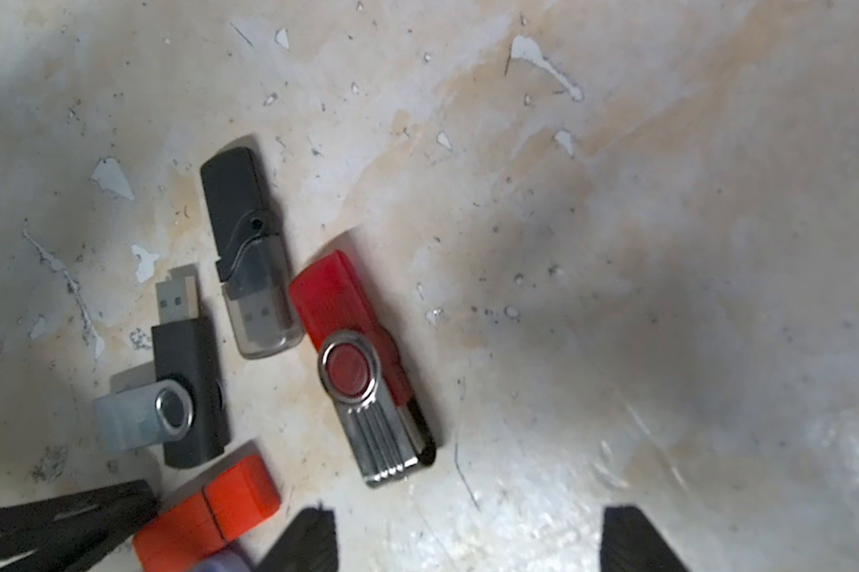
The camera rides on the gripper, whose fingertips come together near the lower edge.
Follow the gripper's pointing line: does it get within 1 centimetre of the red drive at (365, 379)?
No.
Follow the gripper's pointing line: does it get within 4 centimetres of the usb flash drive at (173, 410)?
No.
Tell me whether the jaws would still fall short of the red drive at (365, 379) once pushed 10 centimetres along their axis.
No.
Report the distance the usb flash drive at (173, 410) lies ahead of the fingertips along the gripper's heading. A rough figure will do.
It's 6 centimetres.
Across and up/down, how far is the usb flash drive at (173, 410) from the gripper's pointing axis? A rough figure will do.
The gripper should go 8 centimetres to the left and 3 centimetres down.
